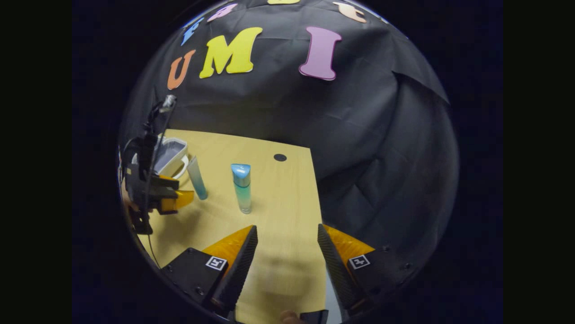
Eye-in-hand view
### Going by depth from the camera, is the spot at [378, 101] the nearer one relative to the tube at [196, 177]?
Nope

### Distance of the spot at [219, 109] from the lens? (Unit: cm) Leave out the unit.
63.7

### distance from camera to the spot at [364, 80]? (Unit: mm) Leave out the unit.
474

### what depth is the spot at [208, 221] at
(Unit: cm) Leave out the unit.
34.0

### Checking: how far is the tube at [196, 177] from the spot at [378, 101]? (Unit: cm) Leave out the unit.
81.8

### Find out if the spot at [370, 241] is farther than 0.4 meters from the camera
Yep

